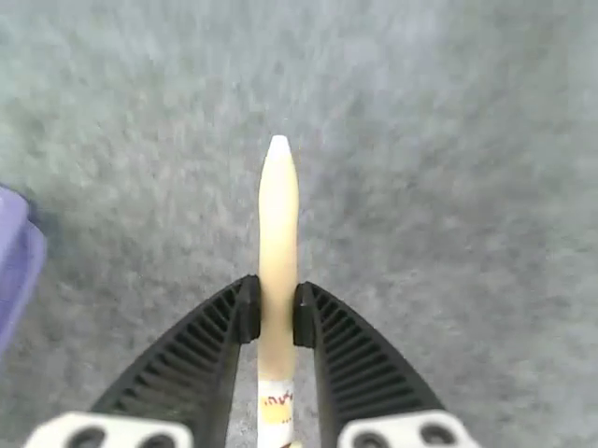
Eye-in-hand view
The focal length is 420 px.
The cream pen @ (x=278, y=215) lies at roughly 116 mm from the camera.
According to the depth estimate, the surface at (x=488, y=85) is 182 mm from the camera.
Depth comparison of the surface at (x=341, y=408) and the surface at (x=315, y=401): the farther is the surface at (x=315, y=401).
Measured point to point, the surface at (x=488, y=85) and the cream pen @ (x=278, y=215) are 122 mm apart.
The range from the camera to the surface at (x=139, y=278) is 177 mm.
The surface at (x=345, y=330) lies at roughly 108 mm from the camera.
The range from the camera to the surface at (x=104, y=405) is 75 mm.
